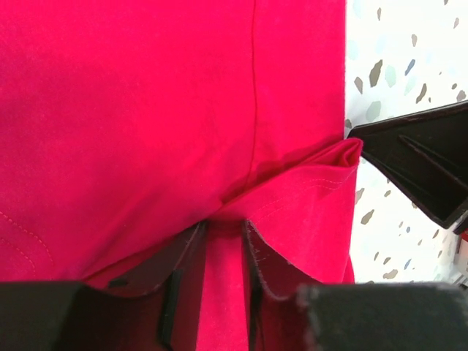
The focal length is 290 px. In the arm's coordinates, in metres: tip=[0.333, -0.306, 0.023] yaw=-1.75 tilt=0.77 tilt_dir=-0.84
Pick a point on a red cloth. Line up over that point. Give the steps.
Red cloth: at (156, 117)
Where the gripper would land: (220, 222)
Gap right in the picture ≈ -0.030 m
Gap up in the picture ≈ 0.054 m
Picture right, in the arm's axes = (cos(yaw), sin(yaw)) = (cos(-1.75), sin(-1.75)) = (-0.178, -0.984)
Picture up, in the arm's axes = (-sin(yaw), cos(yaw)) = (0.984, -0.178)
Move = gap right × picture right + gap up × picture up = -0.030 × (-0.178, -0.984) + 0.054 × (0.984, -0.178) = (0.058, 0.020) m
Target = tip + move = (0.333, -0.306) + (0.058, 0.020) = (0.391, -0.286) m
Length of the move = √(0.058² + 0.020²) = 0.061 m
Lined up already (within 0.02 m)? 0.061 ≥ 0.02, so no
